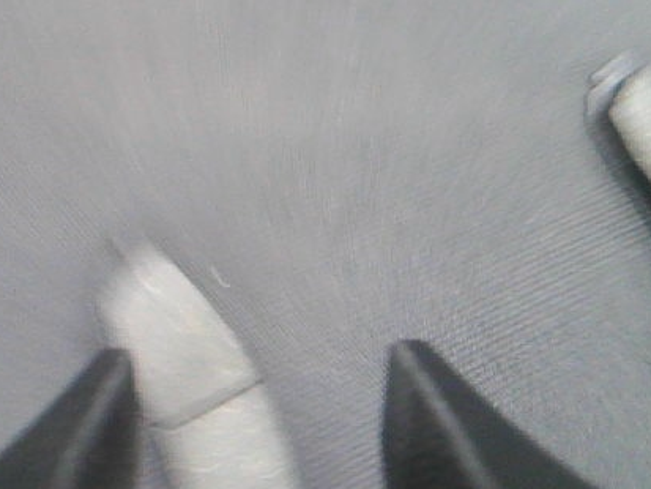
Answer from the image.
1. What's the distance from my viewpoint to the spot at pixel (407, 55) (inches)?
around 12.0 in
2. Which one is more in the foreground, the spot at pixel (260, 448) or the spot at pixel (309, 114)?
the spot at pixel (260, 448)
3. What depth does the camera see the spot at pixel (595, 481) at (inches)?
around 11.6 in
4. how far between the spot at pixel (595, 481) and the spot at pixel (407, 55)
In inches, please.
around 6.7 in
